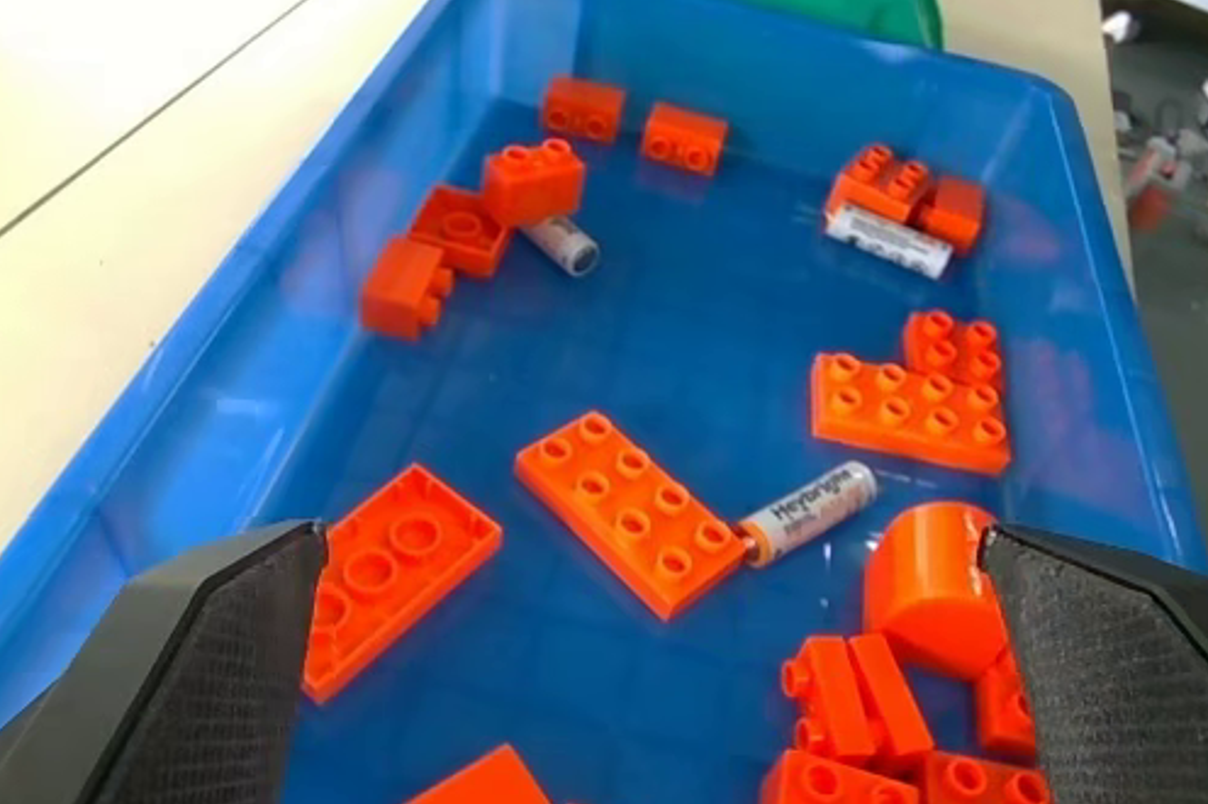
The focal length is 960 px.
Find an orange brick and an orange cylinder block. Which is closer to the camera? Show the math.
Orange brick: at (651, 532), depth ≈ 24.9 cm
Orange cylinder block: at (934, 605), depth ≈ 22.4 cm
Depths: 22.4 < 24.9
Closer to the camera: orange cylinder block
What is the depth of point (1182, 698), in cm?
7.1
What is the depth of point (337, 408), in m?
0.272
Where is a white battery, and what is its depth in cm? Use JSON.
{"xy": [802, 515], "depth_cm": 25.8}
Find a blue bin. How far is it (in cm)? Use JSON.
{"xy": [266, 410], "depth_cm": 24.1}
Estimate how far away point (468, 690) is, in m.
0.223
